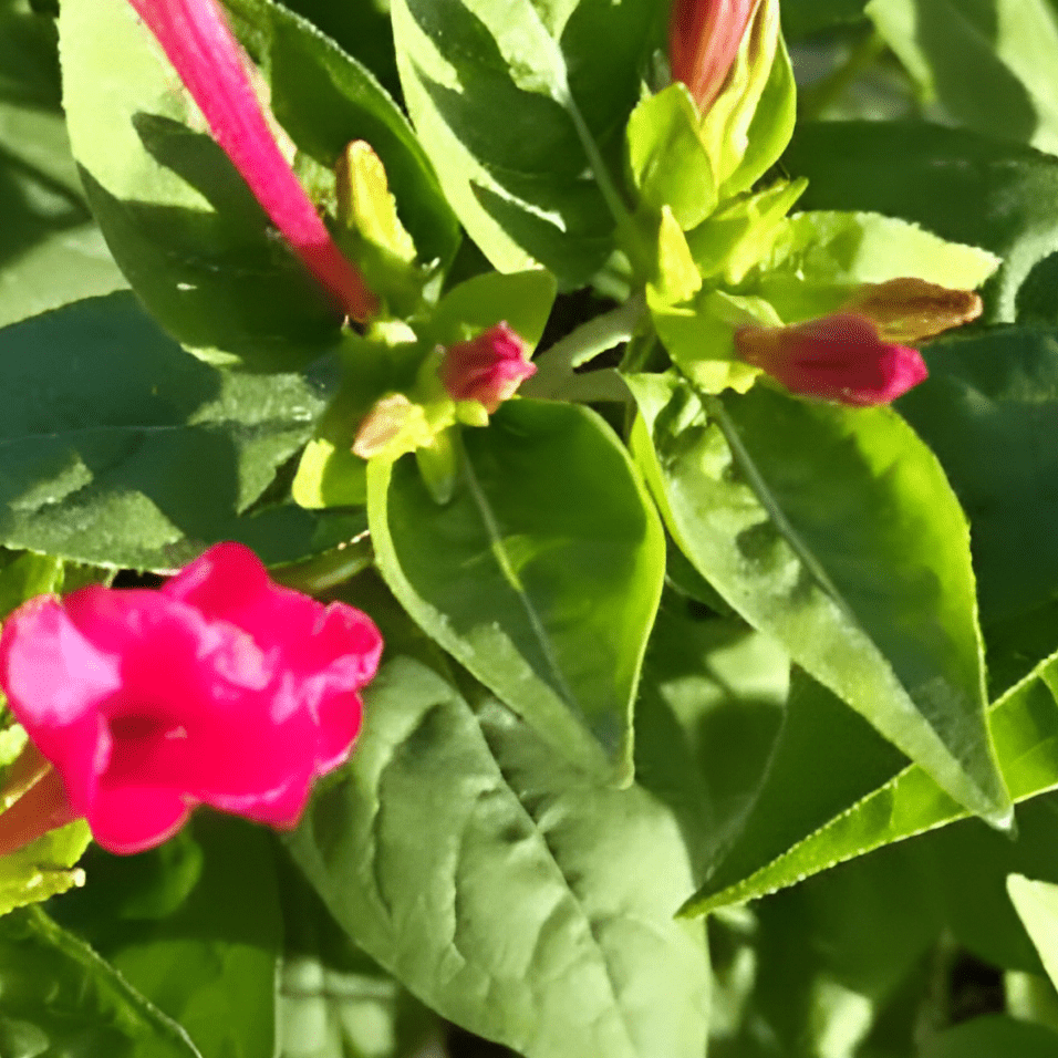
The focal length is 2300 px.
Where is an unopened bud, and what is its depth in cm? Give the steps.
Pixel: (833, 359)
Edge pixels: (735, 342), (924, 375)
Apparent size = sqrt((924 - 735)^2 + (375 - 342)^2) = 192 px
Actual size: about 1.4 cm
Distance from the camera = focal length * actual size / apparent size = 2300 * 1.4 / 192 = 16.8 cm
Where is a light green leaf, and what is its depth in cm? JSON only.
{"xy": [81, 444], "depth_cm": 18.3}
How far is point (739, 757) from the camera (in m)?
0.239
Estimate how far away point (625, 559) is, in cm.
17.3
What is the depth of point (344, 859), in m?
0.212
